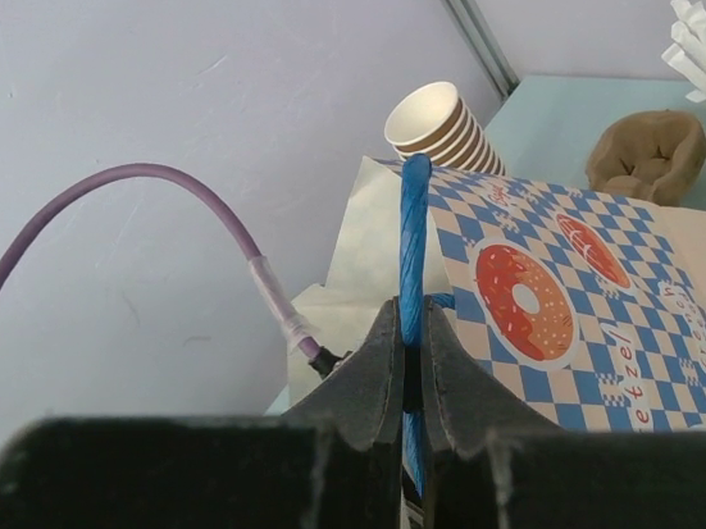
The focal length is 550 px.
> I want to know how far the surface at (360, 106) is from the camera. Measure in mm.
781 millimetres
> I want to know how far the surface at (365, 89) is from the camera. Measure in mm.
778 millimetres
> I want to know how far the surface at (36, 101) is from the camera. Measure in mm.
594 millimetres
